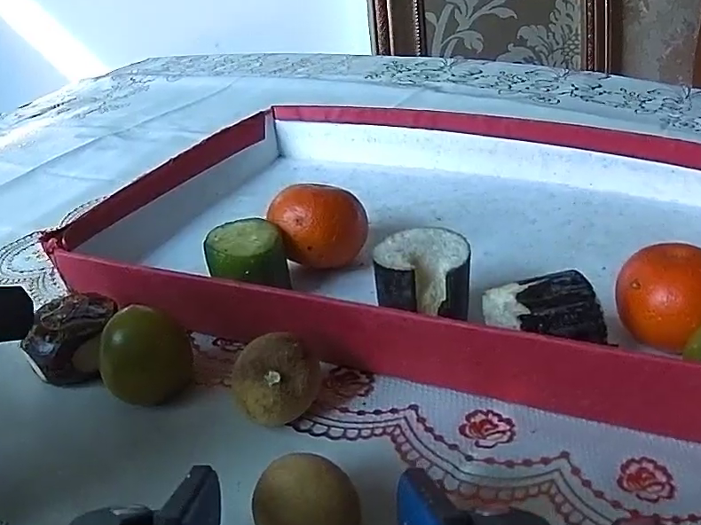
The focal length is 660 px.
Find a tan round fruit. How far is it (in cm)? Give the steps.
Location: (304, 496)
Endpoints: (252, 512), (361, 512)
Apparent size = 361 - 252 = 109 px
Physical size ≈ 2.6 cm
Depth = focal length × physical size / apparent size = 660 × 2.6 / 109 = 15.7 cm
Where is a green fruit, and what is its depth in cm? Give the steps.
Location: (146, 352)
Endpoints: (146, 306), (146, 405)
Apparent size = 405 - 306 = 99 px
Physical size ≈ 3.4 cm
Depth = focal length × physical size / apparent size = 660 × 3.4 / 99 = 22.7 cm
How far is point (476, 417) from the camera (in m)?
0.204
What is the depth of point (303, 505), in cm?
14.8
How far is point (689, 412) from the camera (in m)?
0.171
